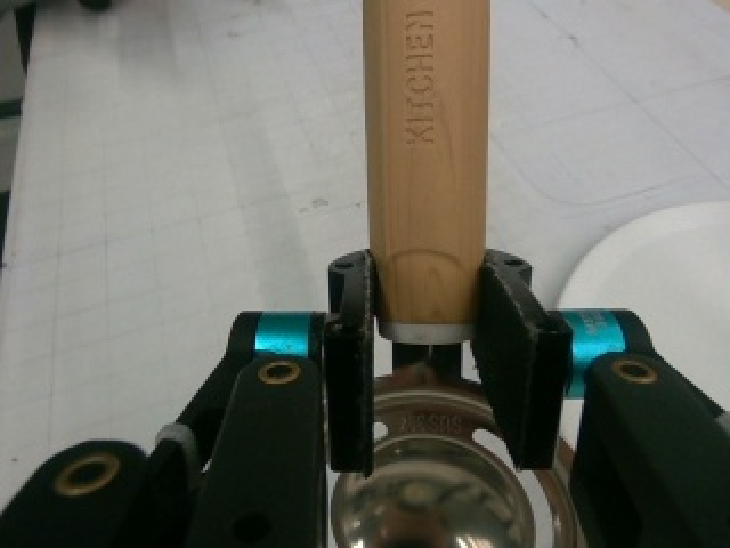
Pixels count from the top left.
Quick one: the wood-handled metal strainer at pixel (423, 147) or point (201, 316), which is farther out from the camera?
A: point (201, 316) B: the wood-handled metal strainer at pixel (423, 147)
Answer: A
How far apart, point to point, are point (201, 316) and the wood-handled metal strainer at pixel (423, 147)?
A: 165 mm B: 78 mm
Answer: A
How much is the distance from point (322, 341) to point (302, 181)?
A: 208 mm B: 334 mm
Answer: A
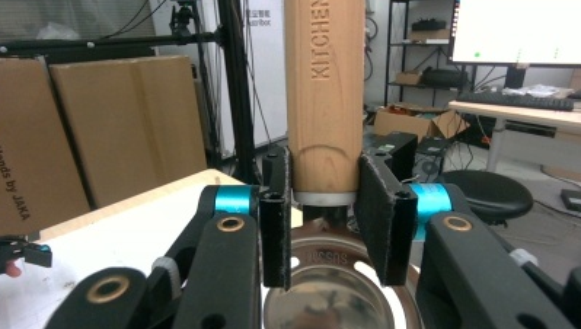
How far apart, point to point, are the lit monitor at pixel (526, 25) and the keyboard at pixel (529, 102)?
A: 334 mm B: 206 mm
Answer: A
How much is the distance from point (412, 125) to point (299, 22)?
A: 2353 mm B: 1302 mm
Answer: A
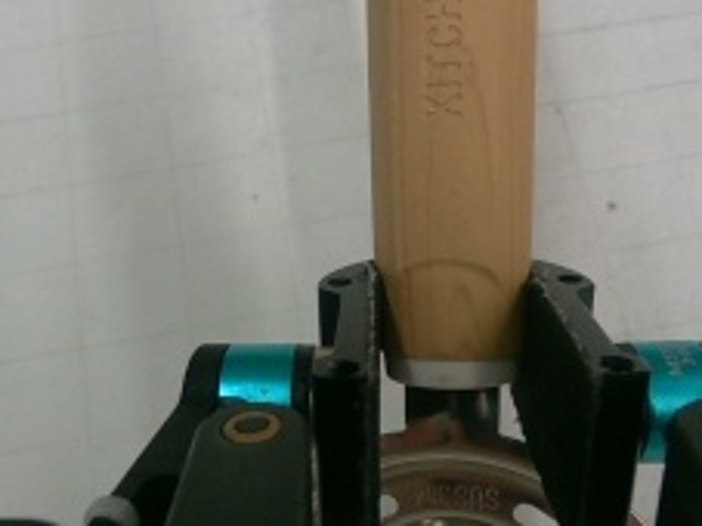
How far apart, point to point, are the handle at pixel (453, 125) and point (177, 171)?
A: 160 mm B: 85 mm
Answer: B
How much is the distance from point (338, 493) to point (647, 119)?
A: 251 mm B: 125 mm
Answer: B
